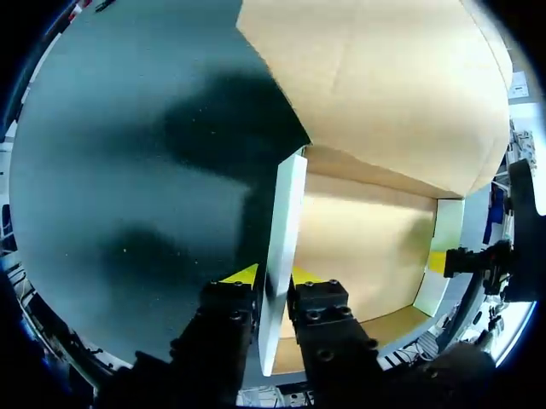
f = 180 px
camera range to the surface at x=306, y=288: 0.076 metres
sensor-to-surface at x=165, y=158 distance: 0.095 metres
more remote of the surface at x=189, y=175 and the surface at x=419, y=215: the surface at x=419, y=215
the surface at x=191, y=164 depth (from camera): 0.098 metres
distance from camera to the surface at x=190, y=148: 0.097 metres
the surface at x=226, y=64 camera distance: 0.096 metres
